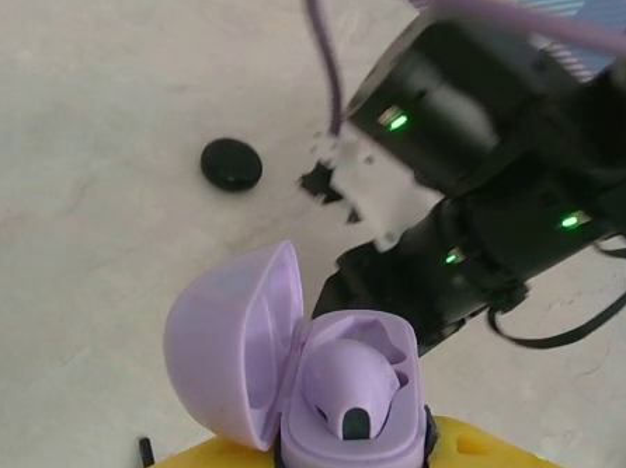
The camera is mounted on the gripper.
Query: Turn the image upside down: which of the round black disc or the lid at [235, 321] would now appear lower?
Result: The round black disc
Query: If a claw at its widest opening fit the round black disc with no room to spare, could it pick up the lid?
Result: Yes
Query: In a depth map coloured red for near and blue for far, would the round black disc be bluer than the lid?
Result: Yes
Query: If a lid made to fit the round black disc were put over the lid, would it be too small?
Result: No
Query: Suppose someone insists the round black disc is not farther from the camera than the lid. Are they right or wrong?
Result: Wrong
